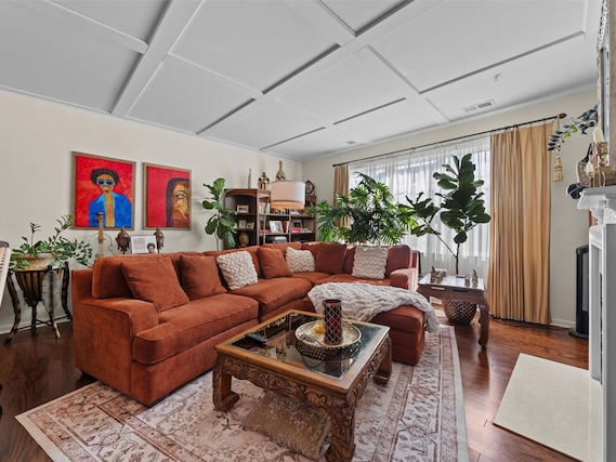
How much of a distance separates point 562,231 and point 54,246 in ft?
18.3

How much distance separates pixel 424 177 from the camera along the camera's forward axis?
13.7 feet

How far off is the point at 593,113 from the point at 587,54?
0.90 m

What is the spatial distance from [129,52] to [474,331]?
13.7ft

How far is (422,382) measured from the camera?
6.23 feet

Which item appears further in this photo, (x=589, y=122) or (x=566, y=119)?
(x=566, y=119)

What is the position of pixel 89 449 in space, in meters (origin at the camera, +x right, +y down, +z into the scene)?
(-1.07, 1.07, 1.29)

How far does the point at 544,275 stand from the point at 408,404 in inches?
102

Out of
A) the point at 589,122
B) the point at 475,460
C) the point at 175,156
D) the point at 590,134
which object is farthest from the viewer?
the point at 175,156

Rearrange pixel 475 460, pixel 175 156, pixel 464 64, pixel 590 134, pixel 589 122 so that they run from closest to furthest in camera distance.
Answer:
1. pixel 475 460
2. pixel 589 122
3. pixel 464 64
4. pixel 590 134
5. pixel 175 156

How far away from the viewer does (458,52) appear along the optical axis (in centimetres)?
225

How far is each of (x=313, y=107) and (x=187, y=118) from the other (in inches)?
66.2

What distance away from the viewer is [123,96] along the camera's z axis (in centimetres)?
287

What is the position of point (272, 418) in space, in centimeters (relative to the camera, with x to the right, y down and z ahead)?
(-20, 106, 151)

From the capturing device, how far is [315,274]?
3764mm

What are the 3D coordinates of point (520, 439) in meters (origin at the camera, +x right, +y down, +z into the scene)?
(1.10, 1.09, 1.41)

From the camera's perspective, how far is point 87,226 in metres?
3.28

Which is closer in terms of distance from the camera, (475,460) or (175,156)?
(475,460)

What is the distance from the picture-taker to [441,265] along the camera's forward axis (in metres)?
4.08

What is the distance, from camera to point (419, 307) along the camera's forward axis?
2.26 m

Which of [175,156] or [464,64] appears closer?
[464,64]

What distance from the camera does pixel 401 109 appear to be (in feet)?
11.0

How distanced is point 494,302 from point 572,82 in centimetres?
251
